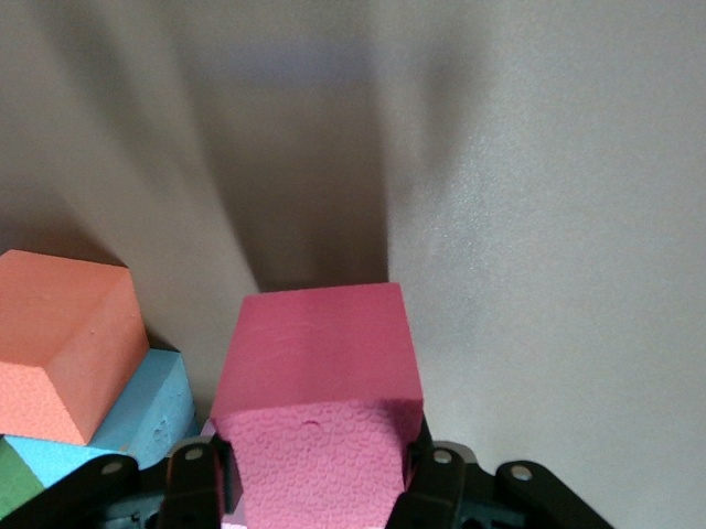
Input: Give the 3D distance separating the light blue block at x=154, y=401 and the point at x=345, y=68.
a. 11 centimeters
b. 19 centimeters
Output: b
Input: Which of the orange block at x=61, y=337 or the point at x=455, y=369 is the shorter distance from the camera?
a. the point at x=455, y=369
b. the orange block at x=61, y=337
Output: b
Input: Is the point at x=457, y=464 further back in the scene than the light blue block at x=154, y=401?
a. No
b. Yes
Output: a
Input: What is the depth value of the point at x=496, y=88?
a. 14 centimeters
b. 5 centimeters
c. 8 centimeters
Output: a
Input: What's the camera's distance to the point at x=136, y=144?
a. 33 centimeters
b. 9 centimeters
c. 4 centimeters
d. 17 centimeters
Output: d
